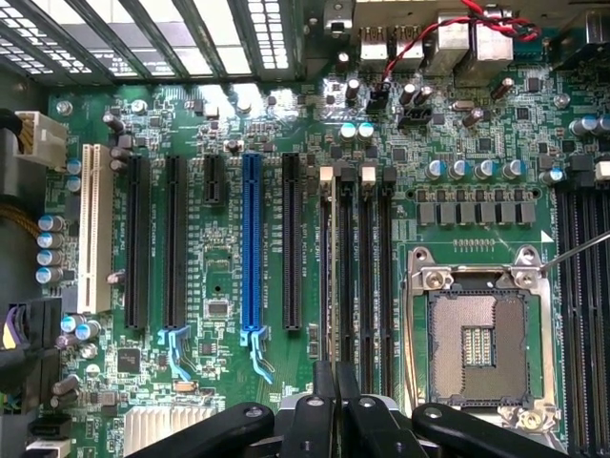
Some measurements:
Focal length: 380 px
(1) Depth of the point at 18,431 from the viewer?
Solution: 18.8 centimeters.
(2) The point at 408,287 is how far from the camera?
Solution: 18.1 centimeters.
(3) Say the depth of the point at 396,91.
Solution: 20.3 centimeters.
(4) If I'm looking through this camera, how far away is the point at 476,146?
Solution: 20.0 centimeters.
